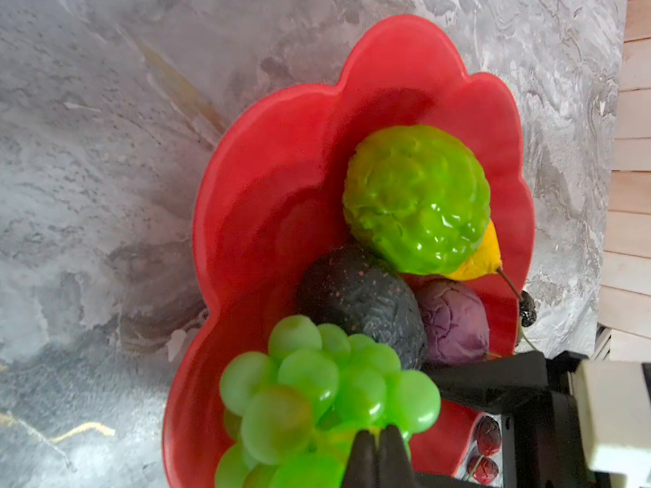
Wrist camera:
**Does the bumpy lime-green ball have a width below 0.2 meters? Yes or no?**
Yes.

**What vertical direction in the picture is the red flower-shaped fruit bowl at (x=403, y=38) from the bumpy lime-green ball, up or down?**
Up.

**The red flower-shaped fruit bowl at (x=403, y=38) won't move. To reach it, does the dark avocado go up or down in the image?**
Up.

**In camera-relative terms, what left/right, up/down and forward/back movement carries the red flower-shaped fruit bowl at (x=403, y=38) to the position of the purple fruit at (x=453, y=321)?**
Right 0.033 meters; down 0.125 meters; forward 0.058 meters.

